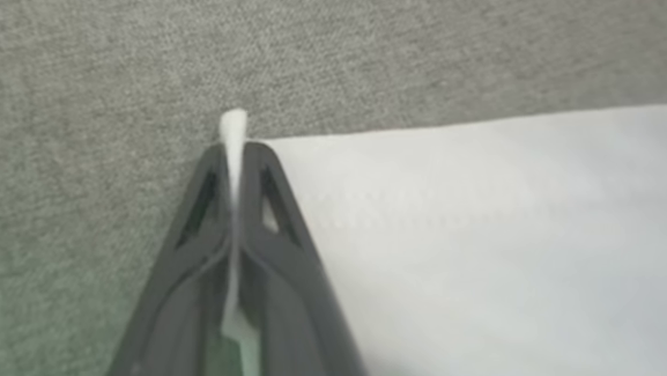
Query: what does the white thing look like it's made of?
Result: some kind of cloth
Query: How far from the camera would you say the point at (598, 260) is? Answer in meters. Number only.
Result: 0.111
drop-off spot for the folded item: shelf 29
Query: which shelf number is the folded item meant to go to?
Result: it's meant to go to shelf 29.
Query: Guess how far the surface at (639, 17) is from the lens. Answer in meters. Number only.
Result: 0.126
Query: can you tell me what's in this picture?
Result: a dark gripper is pinching the edge of a piece of white fabric that's lying on a grey woven-looking surface.
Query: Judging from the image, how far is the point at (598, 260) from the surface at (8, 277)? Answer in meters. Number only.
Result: 0.101
